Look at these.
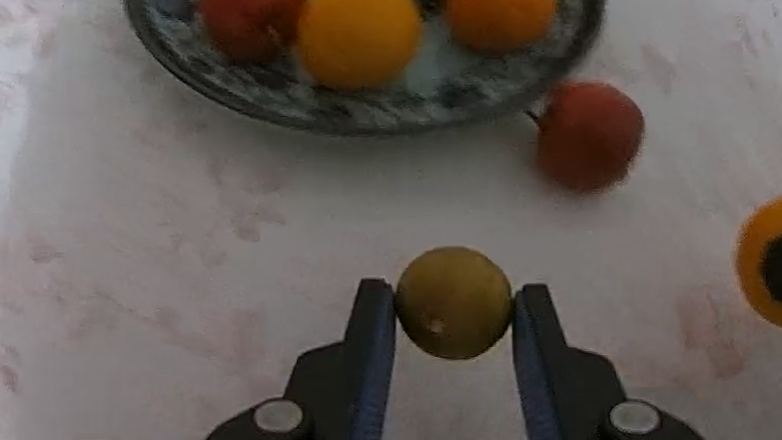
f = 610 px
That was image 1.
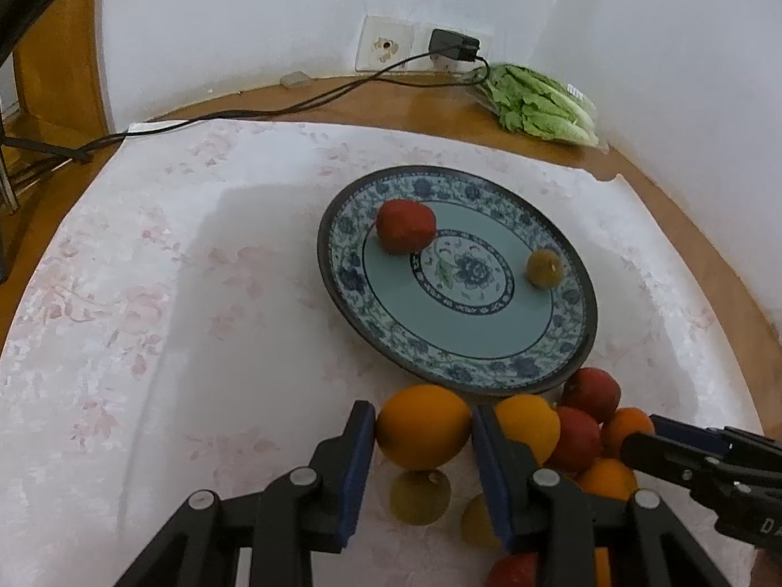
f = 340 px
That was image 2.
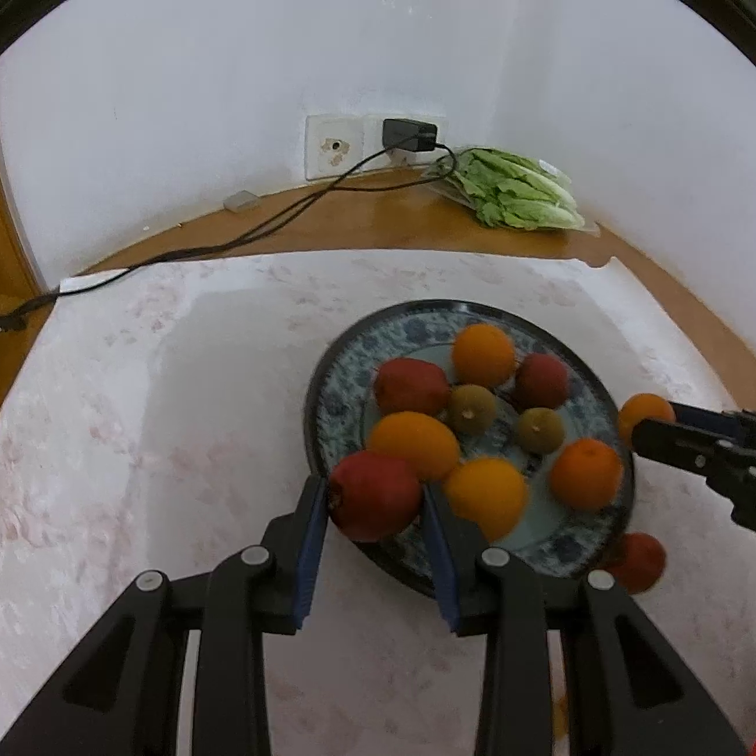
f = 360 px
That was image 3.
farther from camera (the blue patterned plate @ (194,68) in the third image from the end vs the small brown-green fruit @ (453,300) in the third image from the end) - the blue patterned plate
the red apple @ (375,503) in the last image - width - 0.03 m
